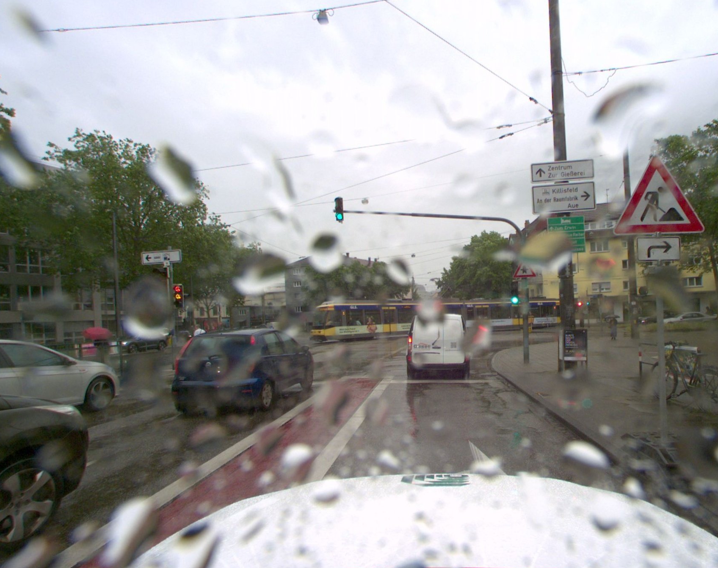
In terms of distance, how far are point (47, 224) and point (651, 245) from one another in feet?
151

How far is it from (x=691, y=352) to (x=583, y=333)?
15.0 feet

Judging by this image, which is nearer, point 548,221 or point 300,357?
point 300,357

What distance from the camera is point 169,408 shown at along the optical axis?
23.7ft

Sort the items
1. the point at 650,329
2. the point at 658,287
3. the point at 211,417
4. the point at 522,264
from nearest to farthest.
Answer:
1. the point at 211,417
2. the point at 522,264
3. the point at 650,329
4. the point at 658,287

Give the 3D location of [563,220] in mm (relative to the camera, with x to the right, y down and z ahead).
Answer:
(5727, -1760, 10837)

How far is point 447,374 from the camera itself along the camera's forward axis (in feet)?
34.8

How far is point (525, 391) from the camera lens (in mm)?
8057

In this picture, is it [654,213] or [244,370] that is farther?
[244,370]

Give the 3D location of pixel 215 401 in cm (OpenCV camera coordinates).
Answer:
(-231, 194, 718)

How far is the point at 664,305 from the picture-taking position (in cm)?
4687

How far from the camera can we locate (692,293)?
150 feet

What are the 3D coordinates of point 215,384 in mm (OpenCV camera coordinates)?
(-2306, 1654, 7192)

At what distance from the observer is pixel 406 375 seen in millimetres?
10553

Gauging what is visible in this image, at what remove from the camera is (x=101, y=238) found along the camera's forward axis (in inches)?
1662

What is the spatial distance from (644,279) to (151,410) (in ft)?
188

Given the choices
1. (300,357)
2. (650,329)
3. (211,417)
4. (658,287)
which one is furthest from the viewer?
(658,287)

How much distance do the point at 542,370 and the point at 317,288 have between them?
69.0 m

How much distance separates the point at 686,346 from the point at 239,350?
778 cm

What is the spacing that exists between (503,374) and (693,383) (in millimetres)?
5166

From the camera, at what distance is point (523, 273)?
14071mm

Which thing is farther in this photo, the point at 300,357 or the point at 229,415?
the point at 300,357

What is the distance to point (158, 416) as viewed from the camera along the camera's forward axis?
285 inches
